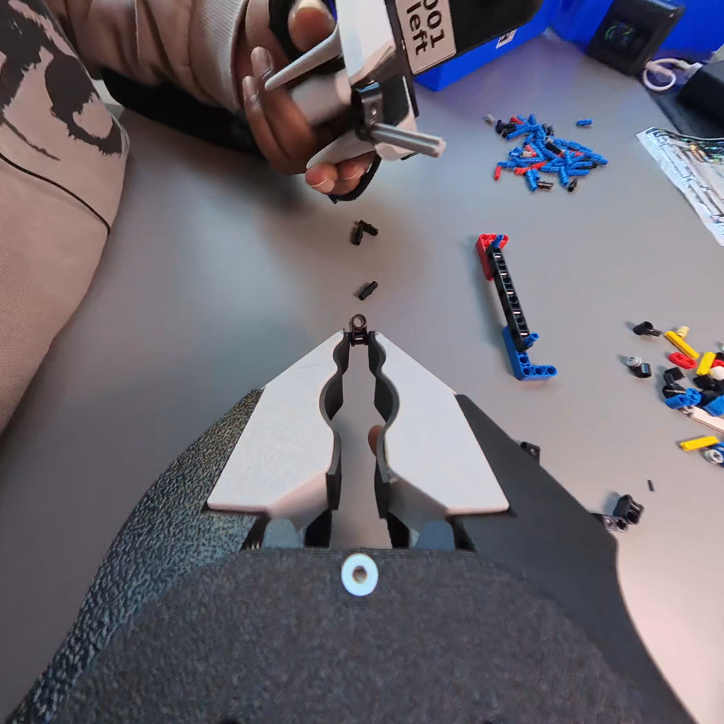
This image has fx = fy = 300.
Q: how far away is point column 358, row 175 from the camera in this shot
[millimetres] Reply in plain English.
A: Estimated at 157 mm.
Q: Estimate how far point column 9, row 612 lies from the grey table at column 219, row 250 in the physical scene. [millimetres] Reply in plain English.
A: Estimated: 206 mm.
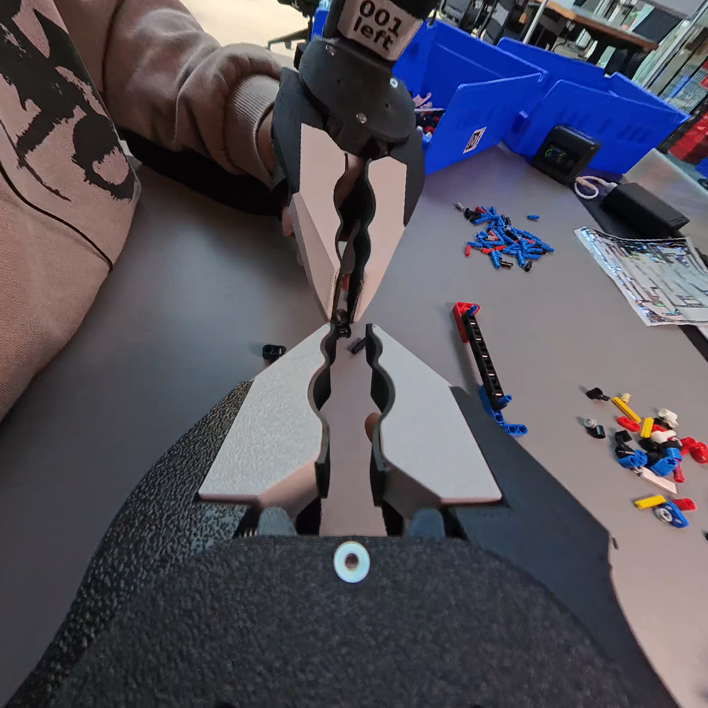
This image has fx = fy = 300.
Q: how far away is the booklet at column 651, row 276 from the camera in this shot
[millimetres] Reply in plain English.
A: Estimated at 377 mm.
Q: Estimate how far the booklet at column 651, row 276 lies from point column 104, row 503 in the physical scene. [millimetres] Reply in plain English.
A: Estimated: 575 mm.
